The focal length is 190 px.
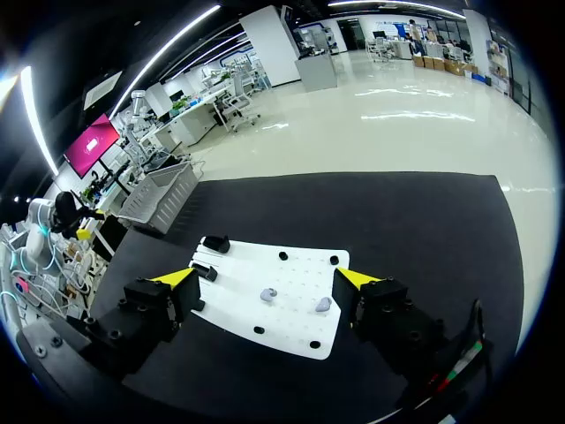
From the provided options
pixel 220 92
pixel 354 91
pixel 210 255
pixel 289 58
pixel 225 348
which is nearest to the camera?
pixel 225 348

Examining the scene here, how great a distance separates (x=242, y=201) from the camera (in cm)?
42.9

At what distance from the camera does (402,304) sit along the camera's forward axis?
0.06 metres

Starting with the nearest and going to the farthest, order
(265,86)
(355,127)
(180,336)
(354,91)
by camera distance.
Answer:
(180,336), (355,127), (354,91), (265,86)

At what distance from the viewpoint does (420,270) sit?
0.18 metres

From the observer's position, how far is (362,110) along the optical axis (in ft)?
6.84

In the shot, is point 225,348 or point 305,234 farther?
point 305,234

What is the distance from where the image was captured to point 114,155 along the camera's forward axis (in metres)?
3.50

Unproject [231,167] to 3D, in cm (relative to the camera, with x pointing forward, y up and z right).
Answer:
(226.5, 48.5, -50.0)

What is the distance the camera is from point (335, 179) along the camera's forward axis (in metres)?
0.36

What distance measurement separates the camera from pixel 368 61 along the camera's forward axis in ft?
13.09

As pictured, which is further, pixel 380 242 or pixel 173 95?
pixel 173 95

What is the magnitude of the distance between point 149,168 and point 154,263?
239.7cm

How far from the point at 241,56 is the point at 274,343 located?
22.111 ft

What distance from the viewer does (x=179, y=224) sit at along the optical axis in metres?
0.47

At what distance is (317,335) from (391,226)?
0.19m

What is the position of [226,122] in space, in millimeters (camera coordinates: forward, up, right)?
(3596, 1776, -959)

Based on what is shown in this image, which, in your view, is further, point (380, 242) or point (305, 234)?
point (305, 234)

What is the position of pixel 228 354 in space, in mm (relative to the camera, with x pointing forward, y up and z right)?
(207, -221, -65)

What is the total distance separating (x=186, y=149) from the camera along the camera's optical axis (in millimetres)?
3694

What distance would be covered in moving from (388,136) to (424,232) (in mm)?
1808

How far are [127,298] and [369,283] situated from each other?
12.1 centimetres

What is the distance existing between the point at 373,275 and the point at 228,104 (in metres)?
3.52
